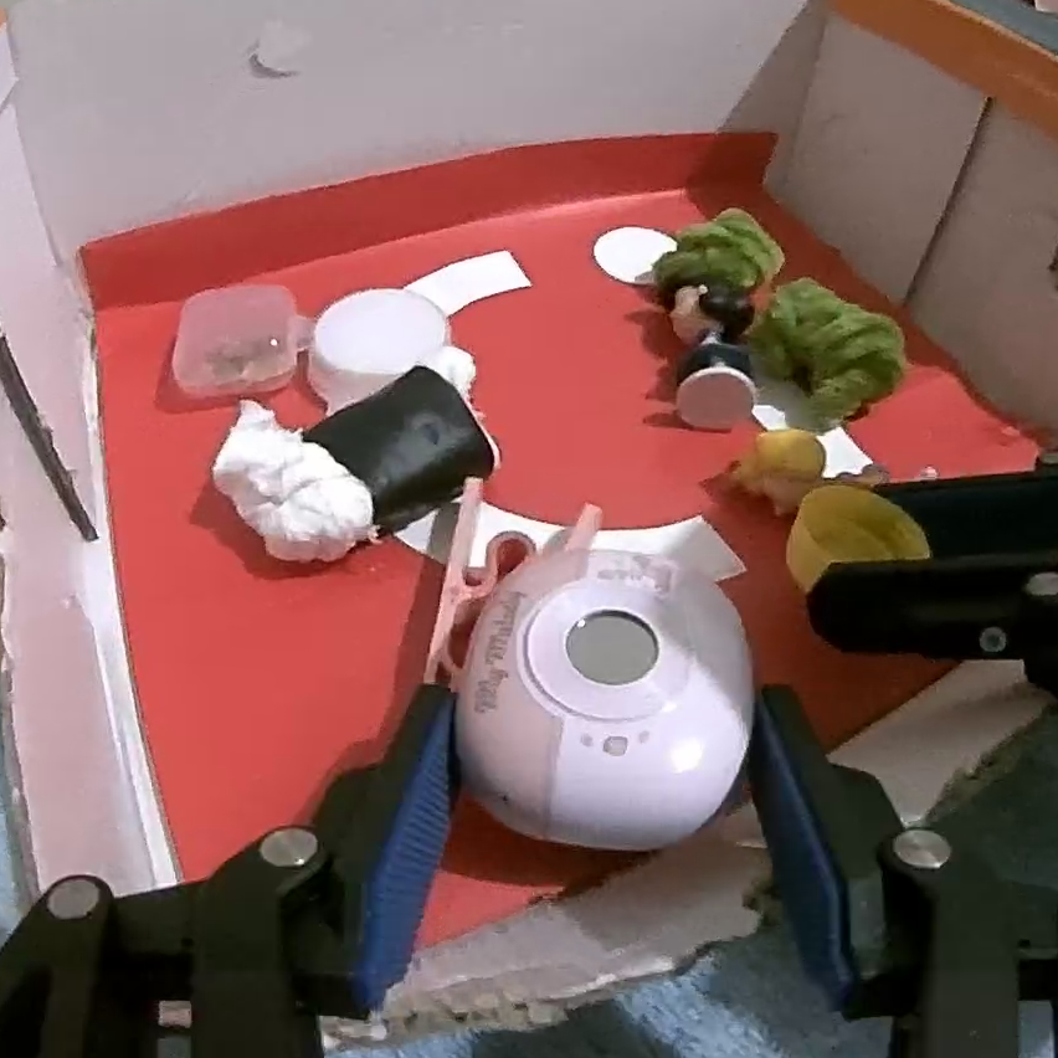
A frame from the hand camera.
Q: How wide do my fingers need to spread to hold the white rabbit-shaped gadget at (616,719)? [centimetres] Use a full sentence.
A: A grasp on the white rabbit-shaped gadget at (616,719) requires a jaw opening of about 4.4 centimetres.
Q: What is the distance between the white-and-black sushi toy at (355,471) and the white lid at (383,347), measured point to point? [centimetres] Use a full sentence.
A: A straight line from the white-and-black sushi toy at (355,471) to the white lid at (383,347) would be 4.7 centimetres long.
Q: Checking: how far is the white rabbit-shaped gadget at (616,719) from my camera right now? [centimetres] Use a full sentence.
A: The camera is separated from the white rabbit-shaped gadget at (616,719) by 10.2 centimetres.
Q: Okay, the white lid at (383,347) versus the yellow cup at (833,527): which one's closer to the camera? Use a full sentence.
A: Out of the white lid at (383,347) and the yellow cup at (833,527), closest to the camera is the yellow cup.
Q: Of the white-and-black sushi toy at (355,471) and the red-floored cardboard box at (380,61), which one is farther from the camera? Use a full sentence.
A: Checking the red-floored cardboard box at (380,61) against the white-and-black sushi toy at (355,471), the farther from the camera turns out to be the red-floored cardboard box.
